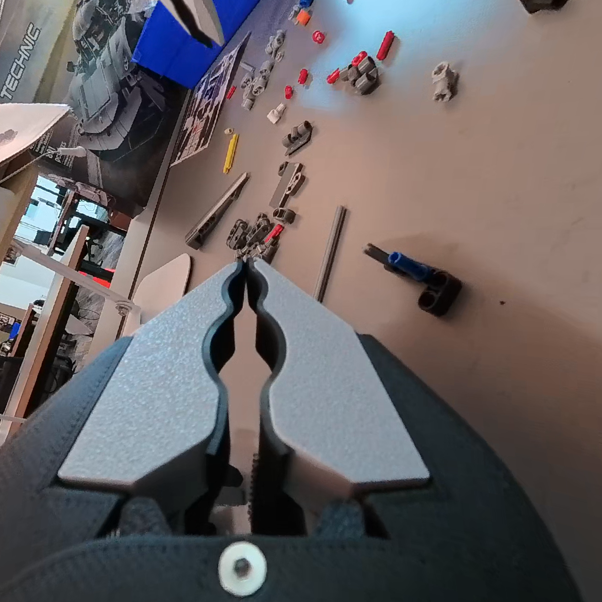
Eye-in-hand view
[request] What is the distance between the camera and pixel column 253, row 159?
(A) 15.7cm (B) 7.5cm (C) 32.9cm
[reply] C
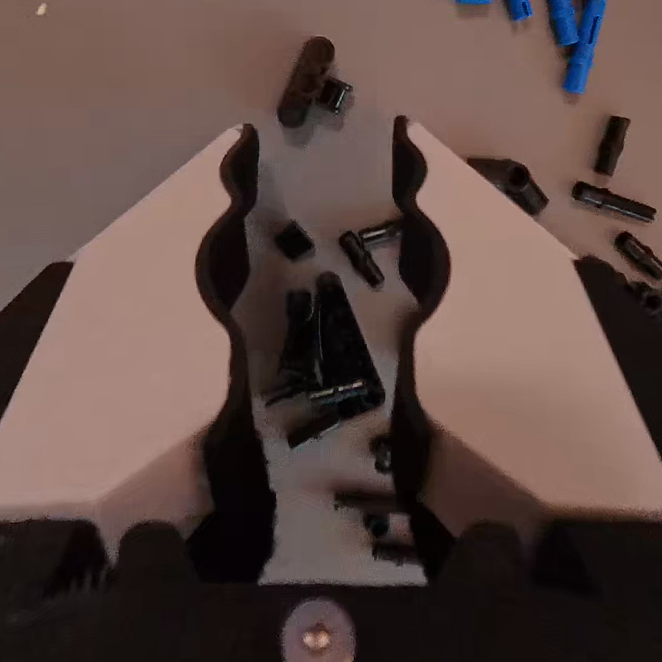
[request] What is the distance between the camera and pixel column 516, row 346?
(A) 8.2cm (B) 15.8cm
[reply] A
